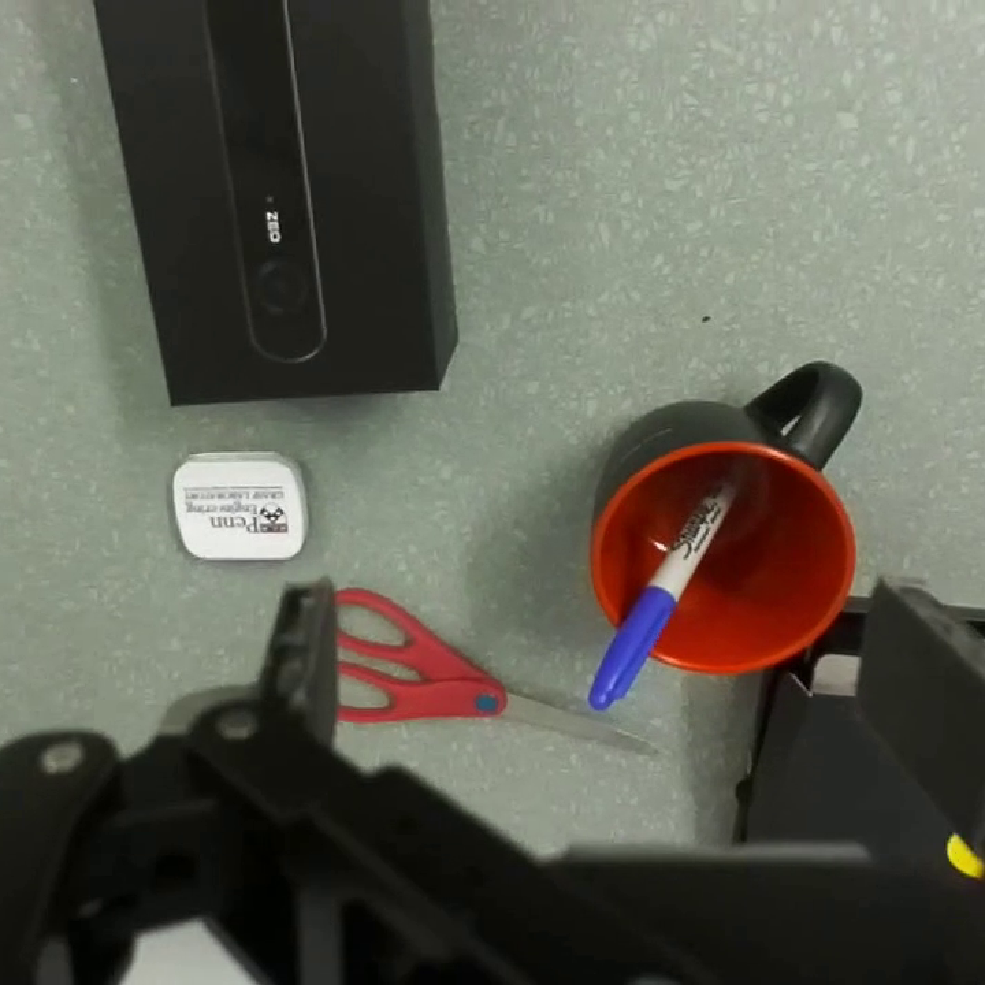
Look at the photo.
Q1. Determine whether the white tin at column 241, row 508 is wider than 20 cm.
(1) Yes
(2) No
A1. 2

Q2. Which has the larger distance to the camera, the mug at column 781, row 595 or the white tin at column 241, row 508?
(1) the white tin
(2) the mug
A2. 1

Q3. Guess how far the pen at column 660, row 587 is from the lens.
(1) 79.9 cm
(2) 36.5 cm
A3. 2

